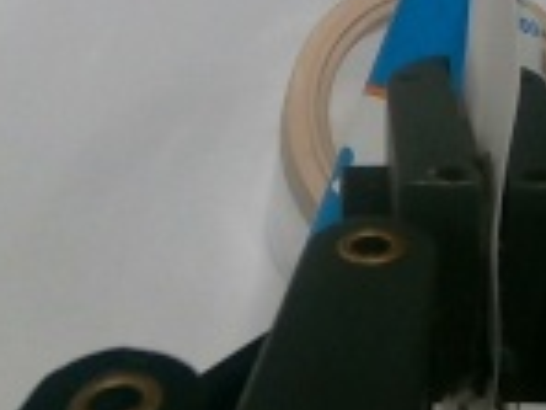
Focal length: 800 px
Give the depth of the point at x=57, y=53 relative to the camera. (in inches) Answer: 11.2 inches.
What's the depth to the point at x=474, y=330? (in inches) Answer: 3.5 inches.
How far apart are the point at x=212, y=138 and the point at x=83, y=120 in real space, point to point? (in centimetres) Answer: 4.2 centimetres.
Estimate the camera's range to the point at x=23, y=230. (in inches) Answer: 10.5 inches.
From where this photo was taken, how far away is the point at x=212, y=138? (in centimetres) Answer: 27.8 centimetres.
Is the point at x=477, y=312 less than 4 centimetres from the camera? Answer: No.
